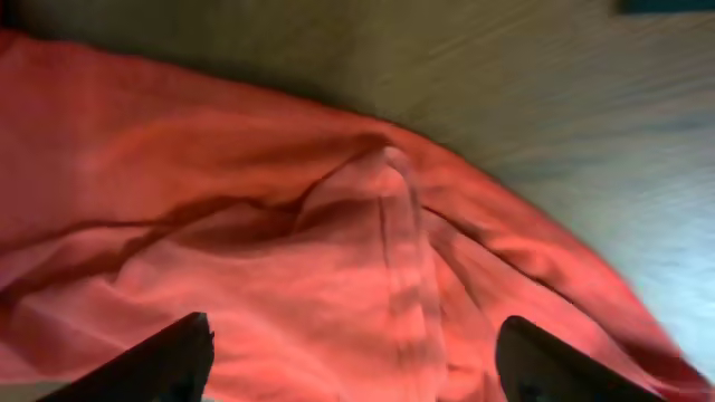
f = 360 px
Q: is the orange cloth @ (279, 257) on the gripper's right side
(Y/N)
A: N
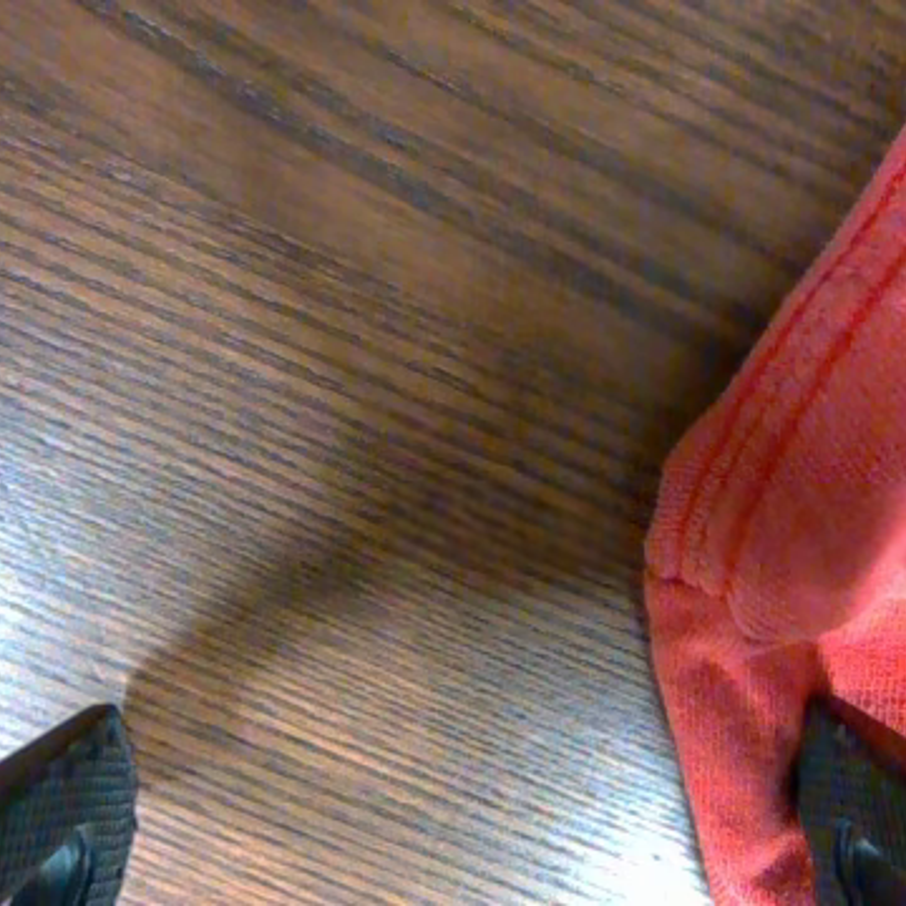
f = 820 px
Q: is the stitched hem @ (811, 328) on the gripper's right side
(Y/N)
A: Y
